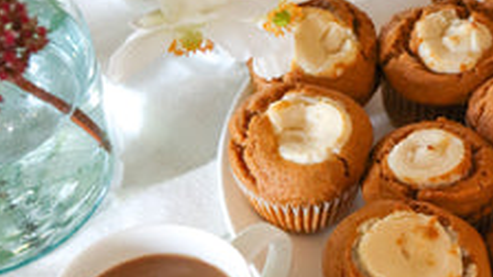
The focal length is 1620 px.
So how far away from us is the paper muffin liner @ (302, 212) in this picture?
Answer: Looks like 798 millimeters.
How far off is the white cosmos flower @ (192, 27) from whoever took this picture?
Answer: 617 millimeters or so.
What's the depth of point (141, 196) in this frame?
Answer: Close to 825 millimeters.
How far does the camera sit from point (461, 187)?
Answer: 782 millimeters, roughly.
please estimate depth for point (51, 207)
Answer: About 807 millimeters from the camera.
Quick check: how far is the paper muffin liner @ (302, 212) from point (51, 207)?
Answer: Roughly 125 millimeters.
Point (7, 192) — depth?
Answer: Looks like 793 millimeters.
